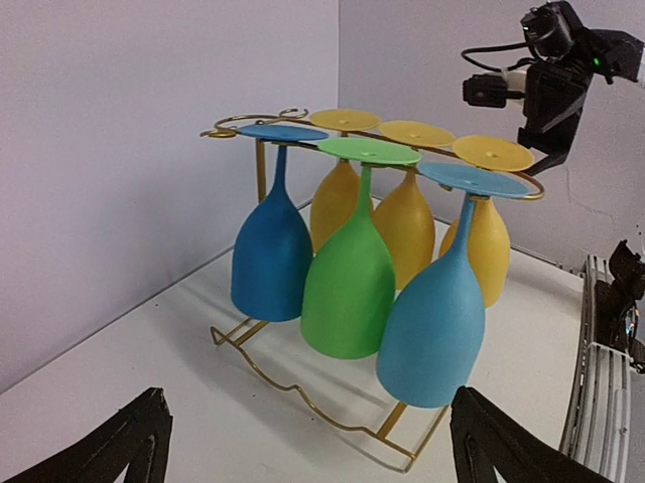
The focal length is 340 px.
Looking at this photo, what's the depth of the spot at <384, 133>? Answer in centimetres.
roughly 30.3cm
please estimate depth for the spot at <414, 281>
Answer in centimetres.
roughly 24.0cm
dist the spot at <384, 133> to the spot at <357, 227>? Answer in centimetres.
roughly 10.3cm
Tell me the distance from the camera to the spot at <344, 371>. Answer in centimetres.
roughly 47.1cm
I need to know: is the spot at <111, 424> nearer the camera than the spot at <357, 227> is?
yep
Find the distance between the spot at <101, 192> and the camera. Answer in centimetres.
roughly 47.6cm
